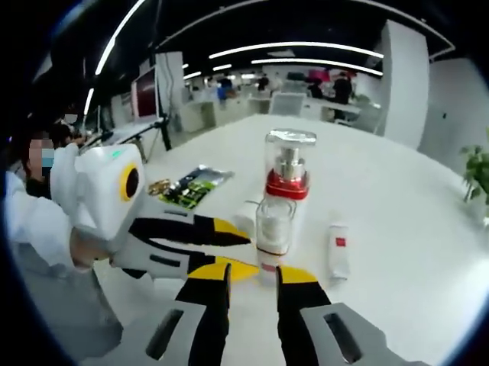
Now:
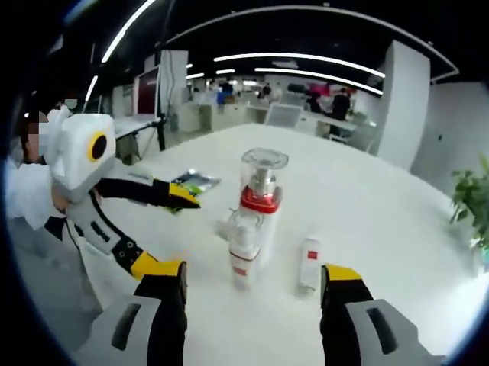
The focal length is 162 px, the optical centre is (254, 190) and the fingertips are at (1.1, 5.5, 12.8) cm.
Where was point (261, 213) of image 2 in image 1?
[292, 200]
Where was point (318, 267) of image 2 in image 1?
[348, 255]
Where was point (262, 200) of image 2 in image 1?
[290, 185]
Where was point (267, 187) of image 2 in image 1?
[294, 170]
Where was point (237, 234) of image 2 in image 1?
[265, 227]
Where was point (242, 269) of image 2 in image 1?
[272, 265]
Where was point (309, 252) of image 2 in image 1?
[337, 239]
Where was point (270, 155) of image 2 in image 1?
[295, 134]
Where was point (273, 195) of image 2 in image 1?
[302, 179]
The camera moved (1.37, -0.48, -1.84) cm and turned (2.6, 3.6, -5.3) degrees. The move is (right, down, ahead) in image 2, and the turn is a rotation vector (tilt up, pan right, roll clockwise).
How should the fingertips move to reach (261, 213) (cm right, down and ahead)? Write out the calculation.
In image 1: (292, 200)
Lens distortion: small
Corrected for the turn = (292, 200) rotated by (-2.6, -3.6, 5.3) degrees = (280, 210)
Shift in x = 280 - 261 = 19 px
Pixels from centre = 280 - 254 = 26 px
Depth = (focal length * move right - pixels from centre * move ahead) / shift = (162 * 1.37 - 26 * (-1.84)) / 19 = (221.94 - (-47.84)) / 19 = 269.78 / 19 = 14.2 cm
Right of the camera = (x - centre x) * depth / focal length = (261 - 254) * 14.2 / 162 = 0.6 cm
Down from the camera = (y - centre y) * depth / focal length = (213 - 190) * 14.2 / 162 = 2.0 cm
From the fingertips = (right, down, depth) - fingertips = (0.6, 2.0, 14.2) - (1.1, 5.5, 12.8) = (-0.5, -3.5, 1.4) cm
If I closed now, would that point be between the fingertips? no
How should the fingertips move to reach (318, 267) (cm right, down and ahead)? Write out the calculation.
In image 1: (348, 255)
Lens distortion: too large to triangulate
Depth by eye ≈ 19.5 cm
Right of the camera ≈ 8.8 cm
Down from the camera ≈ 10.6 cm
From the fingertips = (right, down, depth) - fingertips = (8.8, 10.6, 19.5) - (1.1, 5.5, 12.8) = (7.7, 5.1, 6.7) cm
If I closed now, would that point be between the fingertips? no
